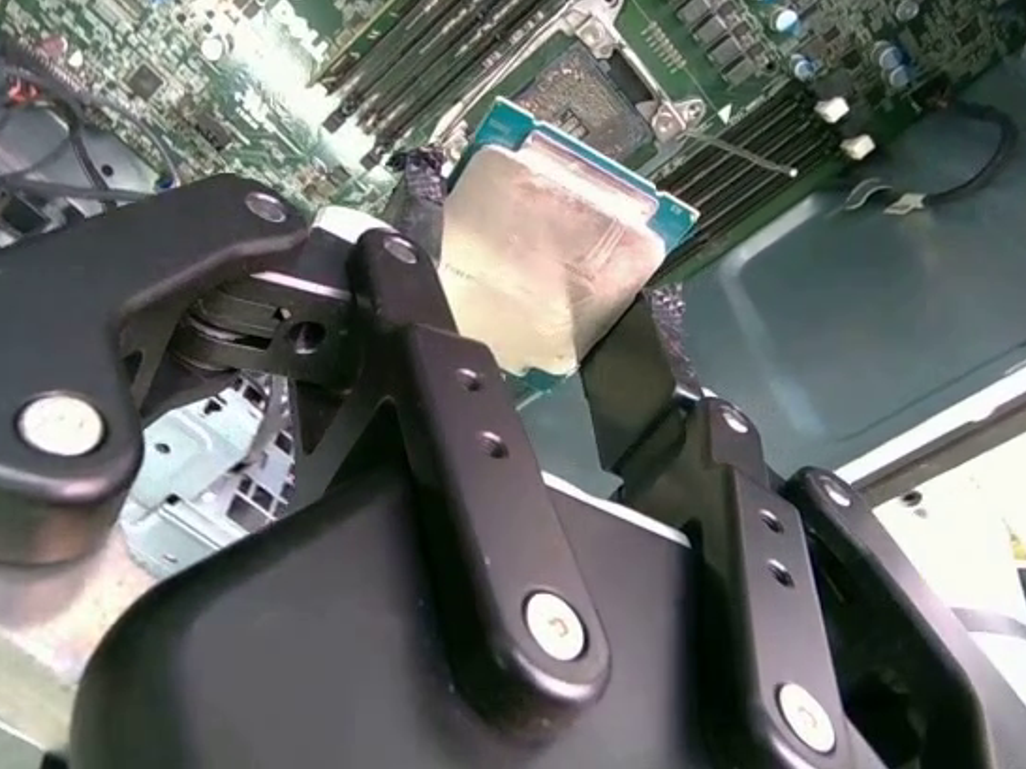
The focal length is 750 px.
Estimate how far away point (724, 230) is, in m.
0.325
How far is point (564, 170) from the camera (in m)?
0.138
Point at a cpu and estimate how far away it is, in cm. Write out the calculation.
Location: (559, 260)
Edges: (446, 197), (627, 305)
Apparent size = √((627 - 446)² + (305 - 197)²) = 211 px
Actual size ≈ 4.2 cm
Distance from the camera = focal length · actual size / apparent size = 750 · 4.2 / 211 = 14.9 cm
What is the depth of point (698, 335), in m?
0.309
